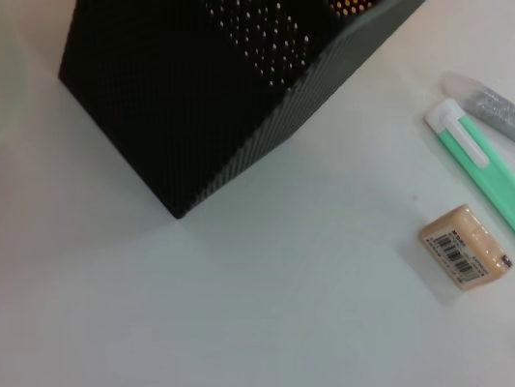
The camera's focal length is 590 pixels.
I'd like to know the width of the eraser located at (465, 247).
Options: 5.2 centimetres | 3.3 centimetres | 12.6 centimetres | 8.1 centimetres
3.3 centimetres
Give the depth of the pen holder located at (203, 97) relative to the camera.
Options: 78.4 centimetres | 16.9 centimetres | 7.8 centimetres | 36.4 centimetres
16.9 centimetres
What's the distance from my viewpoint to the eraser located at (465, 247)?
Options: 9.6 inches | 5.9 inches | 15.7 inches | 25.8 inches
9.6 inches
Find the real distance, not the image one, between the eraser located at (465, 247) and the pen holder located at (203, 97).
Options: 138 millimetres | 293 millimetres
138 millimetres
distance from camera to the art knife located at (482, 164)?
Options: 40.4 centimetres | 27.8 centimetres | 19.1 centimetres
27.8 centimetres
